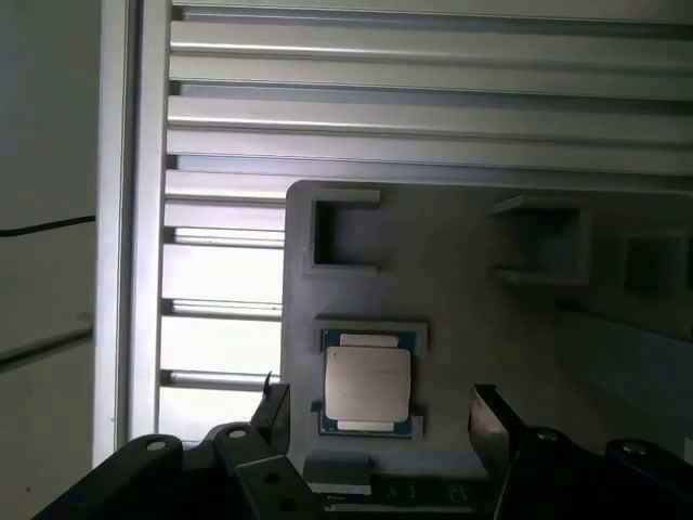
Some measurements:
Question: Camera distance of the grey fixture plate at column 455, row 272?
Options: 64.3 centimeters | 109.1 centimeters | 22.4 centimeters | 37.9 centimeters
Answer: 22.4 centimeters

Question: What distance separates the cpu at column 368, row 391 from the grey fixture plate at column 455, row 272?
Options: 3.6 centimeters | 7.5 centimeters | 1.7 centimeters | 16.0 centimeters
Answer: 7.5 centimeters

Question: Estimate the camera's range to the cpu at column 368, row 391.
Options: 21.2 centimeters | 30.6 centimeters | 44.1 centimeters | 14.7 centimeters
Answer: 21.2 centimeters

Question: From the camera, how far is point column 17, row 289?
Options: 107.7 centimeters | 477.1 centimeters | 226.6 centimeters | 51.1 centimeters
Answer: 107.7 centimeters

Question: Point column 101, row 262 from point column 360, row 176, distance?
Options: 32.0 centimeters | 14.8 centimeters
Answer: 14.8 centimeters

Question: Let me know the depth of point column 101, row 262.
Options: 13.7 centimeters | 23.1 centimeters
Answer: 23.1 centimeters

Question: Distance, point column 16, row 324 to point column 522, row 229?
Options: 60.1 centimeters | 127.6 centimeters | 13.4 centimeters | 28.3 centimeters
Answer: 127.6 centimeters

